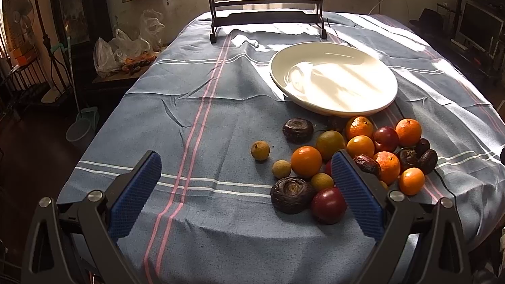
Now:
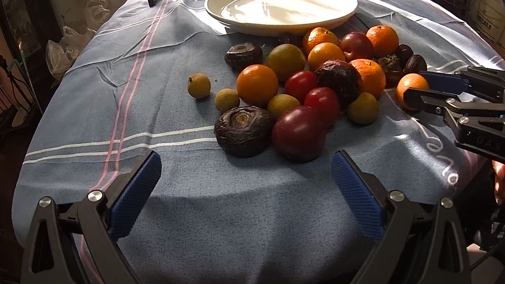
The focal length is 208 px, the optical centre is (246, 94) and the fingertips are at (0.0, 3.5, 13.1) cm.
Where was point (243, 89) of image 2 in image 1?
[295, 163]
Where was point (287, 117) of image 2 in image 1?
[324, 194]
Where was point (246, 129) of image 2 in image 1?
[294, 197]
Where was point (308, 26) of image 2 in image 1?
[353, 114]
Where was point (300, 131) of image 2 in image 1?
[330, 205]
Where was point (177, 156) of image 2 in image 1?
[239, 204]
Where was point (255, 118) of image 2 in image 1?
[302, 189]
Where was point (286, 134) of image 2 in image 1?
[320, 206]
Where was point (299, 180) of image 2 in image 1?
[321, 236]
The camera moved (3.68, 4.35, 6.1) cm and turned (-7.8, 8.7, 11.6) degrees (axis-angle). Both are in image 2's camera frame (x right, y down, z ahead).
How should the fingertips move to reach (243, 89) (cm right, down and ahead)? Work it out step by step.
Match in image 1: (295, 163)
Lens distortion: too large to triangulate
Estimated depth ≈ 17.5 cm
Right of the camera = (x - centre x) · depth / focal length = (243 - 246) · 17.5 / 208 = -0.3 cm
Down from the camera = (y - centre y) · depth / focal length = (89 - 94) · 17.5 / 208 = -0.4 cm
From the fingertips = (right, down, depth) - fingertips = (-0.3, -0.4, 17.5) - (0.0, 3.5, 13.1) = (-0.3, -3.9, 4.4) cm
If I closed now, would that point be between the fingertips? no
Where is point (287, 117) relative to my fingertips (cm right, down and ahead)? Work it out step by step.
Match in image 1: (324, 194)
Lens distortion: too large to triangulate
Estimated depth ≈ 13.6 cm
Right of the camera = (x - centre x) · depth / focal length = (287 - 246) · 13.6 / 208 = 2.7 cm
Down from the camera = (y - centre y) · depth / focal length = (117 - 94) · 13.6 / 208 = 1.5 cm
From the fingertips = (right, down, depth) - fingertips = (2.7, 1.5, 13.6) - (0.0, 3.5, 13.1) = (2.7, -2.0, 0.5) cm
If I closed now, would that point be between the fingertips? maybe
